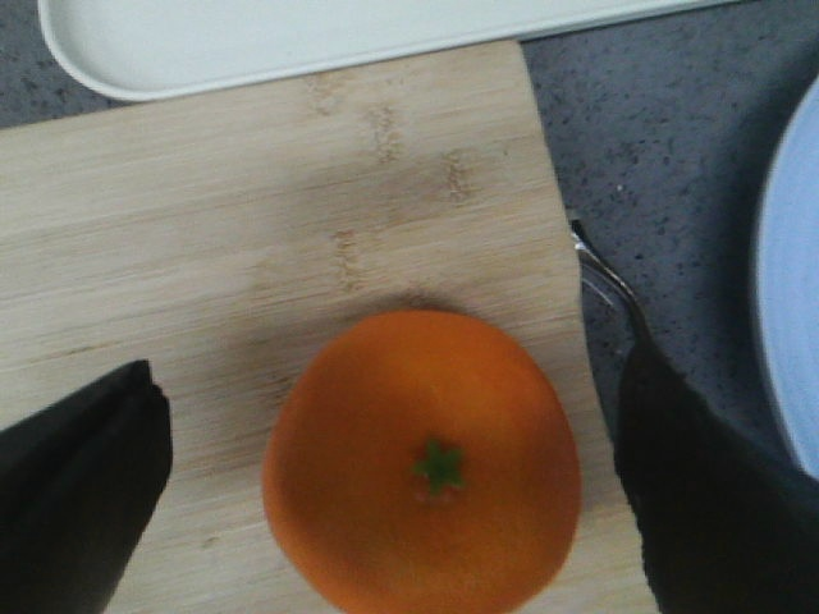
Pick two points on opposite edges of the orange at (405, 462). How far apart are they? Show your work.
True size ≈ 7.6 cm
Endpoints: (264, 462), (577, 462)
Apparent size = 577 - 264 = 313 px
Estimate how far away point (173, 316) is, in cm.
19.1
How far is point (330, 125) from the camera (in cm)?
20.2
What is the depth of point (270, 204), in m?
0.198
